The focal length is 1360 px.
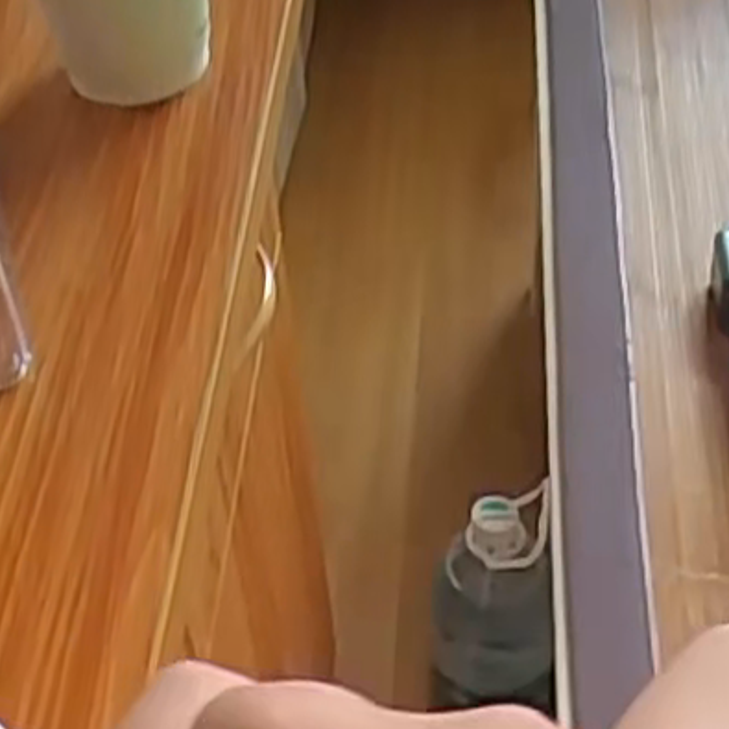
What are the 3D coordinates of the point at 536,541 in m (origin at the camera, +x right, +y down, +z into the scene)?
(0.117, 0.121, 0.949)

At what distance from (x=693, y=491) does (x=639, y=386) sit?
3.24 inches

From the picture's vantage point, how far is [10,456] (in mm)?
426

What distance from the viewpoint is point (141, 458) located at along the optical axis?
434mm

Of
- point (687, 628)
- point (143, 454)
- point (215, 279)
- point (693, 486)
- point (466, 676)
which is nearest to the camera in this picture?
point (143, 454)

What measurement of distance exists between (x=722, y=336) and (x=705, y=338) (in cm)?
1.1

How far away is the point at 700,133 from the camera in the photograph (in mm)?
1062

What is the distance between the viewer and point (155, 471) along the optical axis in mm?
436

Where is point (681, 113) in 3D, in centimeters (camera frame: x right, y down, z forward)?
(24.5, -19.4, 106.1)

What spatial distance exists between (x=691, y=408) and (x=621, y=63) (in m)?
0.304

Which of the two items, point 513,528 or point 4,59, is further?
point 513,528

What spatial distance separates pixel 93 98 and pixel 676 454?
18.71 inches

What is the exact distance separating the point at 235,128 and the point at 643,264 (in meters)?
0.521

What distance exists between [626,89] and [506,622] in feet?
1.320

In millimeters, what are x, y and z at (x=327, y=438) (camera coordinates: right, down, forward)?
(-44, 86, 1590)

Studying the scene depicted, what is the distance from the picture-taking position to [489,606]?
0.985 metres

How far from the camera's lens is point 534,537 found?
0.949 metres

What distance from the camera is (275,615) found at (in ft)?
2.450

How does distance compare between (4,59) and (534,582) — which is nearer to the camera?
(4,59)

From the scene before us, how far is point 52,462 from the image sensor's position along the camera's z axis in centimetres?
42.8

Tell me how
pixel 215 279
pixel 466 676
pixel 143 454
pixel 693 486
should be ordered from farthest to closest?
pixel 466 676 → pixel 693 486 → pixel 215 279 → pixel 143 454

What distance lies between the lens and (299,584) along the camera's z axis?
75.7cm

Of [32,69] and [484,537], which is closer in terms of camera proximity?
[32,69]
